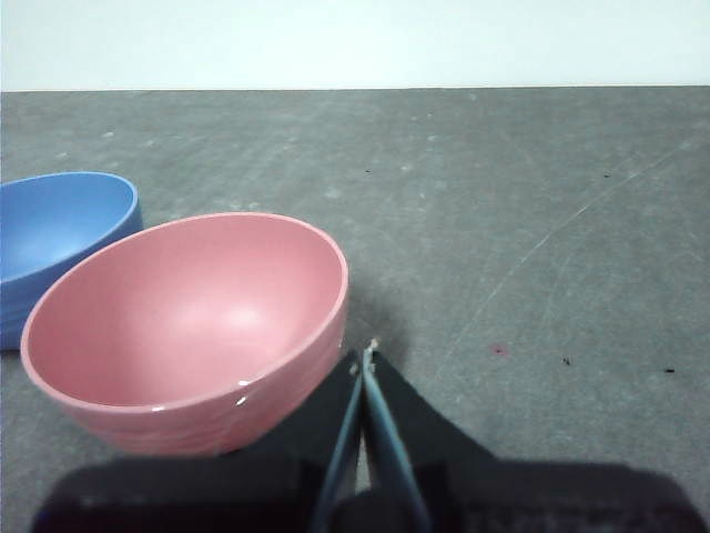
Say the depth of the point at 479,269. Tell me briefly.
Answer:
About 365 millimetres from the camera.
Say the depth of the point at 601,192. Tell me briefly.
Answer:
About 446 millimetres from the camera.
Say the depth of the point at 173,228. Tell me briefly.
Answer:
About 289 millimetres from the camera.
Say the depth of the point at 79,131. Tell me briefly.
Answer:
About 682 millimetres from the camera.
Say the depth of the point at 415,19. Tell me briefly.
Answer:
About 709 millimetres from the camera.
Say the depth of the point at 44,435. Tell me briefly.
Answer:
About 268 millimetres from the camera.
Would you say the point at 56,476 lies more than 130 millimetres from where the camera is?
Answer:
yes
